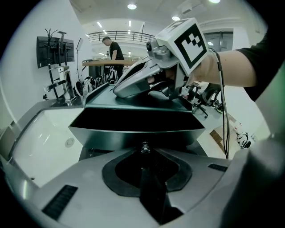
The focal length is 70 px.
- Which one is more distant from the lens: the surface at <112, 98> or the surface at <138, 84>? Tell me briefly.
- Probably the surface at <112, 98>.
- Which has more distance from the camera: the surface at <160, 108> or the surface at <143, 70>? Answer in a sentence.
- The surface at <160, 108> is further away.
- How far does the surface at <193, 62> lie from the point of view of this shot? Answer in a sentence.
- That's 7.2 cm.
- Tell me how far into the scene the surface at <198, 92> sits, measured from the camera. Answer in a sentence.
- I'd estimate 131.1 cm.
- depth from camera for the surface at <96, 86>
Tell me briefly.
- 165.9 cm, roughly.
